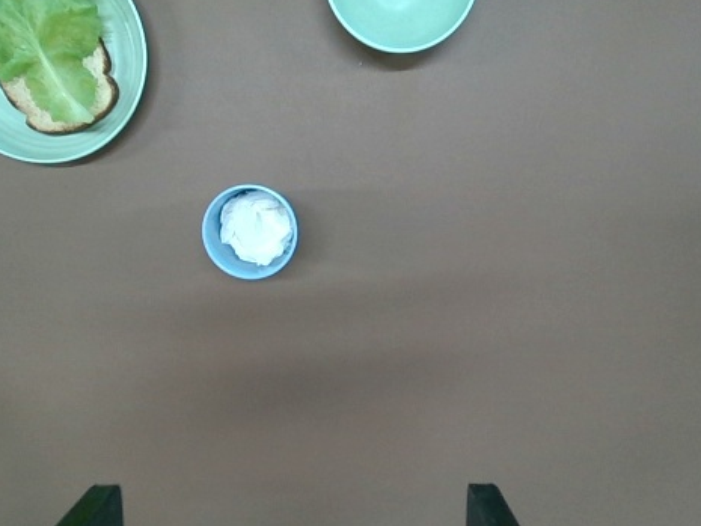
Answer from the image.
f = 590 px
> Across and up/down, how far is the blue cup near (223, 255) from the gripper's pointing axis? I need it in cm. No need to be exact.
9 to the left, 5 up
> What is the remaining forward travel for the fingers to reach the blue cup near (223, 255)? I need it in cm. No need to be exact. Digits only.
36
